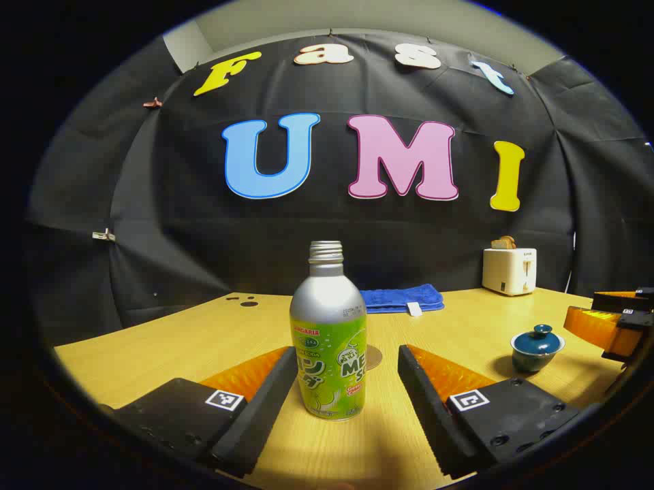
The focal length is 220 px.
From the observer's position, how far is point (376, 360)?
27.0 centimetres

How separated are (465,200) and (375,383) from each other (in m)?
0.634

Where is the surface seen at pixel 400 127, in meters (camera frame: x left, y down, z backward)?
(-0.205, -0.401, -0.542)

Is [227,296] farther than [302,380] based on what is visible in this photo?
Yes

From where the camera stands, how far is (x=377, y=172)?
565 mm

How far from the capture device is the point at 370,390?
0.638 feet

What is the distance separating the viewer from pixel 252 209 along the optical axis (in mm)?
599

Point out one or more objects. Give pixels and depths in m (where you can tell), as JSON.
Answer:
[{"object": "round brown coaster", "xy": [375, 356], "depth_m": 0.282}, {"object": "water bottle", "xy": [328, 343]}, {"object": "wooden table", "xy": [185, 346], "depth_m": 0.281}, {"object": "teal teacup", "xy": [536, 348]}]

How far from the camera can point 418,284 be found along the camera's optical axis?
637 mm

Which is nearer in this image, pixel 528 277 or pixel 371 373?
pixel 371 373

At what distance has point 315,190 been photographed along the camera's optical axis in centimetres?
58.5

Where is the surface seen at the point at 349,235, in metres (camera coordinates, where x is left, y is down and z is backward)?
(-0.063, -0.031, -0.611)

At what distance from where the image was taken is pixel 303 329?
0.463ft

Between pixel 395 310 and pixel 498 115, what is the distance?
91.0 centimetres

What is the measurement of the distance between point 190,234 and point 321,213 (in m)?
0.428

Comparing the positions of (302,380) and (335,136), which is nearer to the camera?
(302,380)

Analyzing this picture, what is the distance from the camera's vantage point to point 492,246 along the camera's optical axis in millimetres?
610

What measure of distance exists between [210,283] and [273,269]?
0.230 m
